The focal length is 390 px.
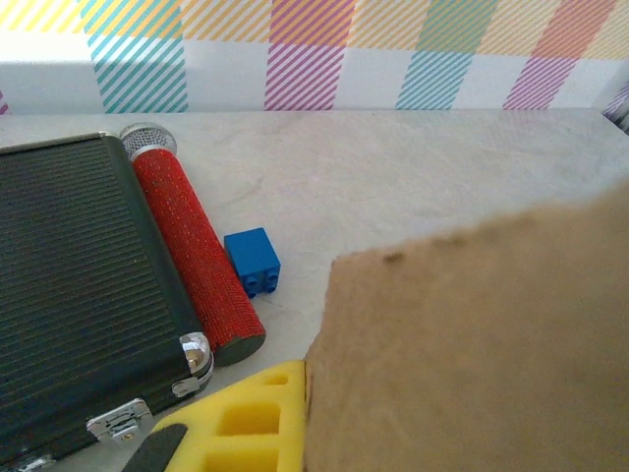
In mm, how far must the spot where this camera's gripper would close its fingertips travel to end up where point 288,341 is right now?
190

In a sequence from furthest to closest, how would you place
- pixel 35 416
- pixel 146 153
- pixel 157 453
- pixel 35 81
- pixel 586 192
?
pixel 586 192
pixel 35 81
pixel 146 153
pixel 35 416
pixel 157 453

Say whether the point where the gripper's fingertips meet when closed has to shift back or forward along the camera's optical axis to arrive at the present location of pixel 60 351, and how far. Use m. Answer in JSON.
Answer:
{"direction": "forward", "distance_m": 0.093}

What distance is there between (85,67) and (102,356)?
0.320 m

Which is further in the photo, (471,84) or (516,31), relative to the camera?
(471,84)

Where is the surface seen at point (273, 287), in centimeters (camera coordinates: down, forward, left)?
(3.8, 29.5, 2.7)

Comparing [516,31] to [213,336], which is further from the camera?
[516,31]

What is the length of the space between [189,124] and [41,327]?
0.285m

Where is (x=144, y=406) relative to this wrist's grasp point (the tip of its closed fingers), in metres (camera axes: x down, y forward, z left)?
(0.051, 0.103, 0.085)

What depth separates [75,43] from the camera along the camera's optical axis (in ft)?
1.183

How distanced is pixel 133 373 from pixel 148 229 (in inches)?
3.58

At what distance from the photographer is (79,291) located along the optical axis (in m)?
0.206

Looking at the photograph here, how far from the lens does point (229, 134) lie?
42.1 cm

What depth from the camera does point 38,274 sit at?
209mm

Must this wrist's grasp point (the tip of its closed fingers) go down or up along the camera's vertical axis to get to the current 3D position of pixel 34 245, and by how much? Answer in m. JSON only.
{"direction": "up", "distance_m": 0.031}

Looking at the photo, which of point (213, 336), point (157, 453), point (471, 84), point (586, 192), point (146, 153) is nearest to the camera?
point (157, 453)

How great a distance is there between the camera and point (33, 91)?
1.254 ft

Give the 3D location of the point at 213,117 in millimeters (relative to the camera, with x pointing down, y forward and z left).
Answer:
(-135, 435, 107)

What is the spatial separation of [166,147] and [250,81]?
15.3 cm

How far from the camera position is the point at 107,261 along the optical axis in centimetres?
22.1

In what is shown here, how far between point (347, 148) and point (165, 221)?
0.769 feet

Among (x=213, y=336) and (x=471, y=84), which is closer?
(x=213, y=336)

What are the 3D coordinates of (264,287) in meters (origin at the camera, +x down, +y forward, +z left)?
(0.038, 0.292, 0.033)

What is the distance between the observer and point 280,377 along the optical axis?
0.267 ft

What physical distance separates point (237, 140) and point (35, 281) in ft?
0.842

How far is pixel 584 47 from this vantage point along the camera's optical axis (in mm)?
518

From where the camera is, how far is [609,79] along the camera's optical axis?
57.4cm
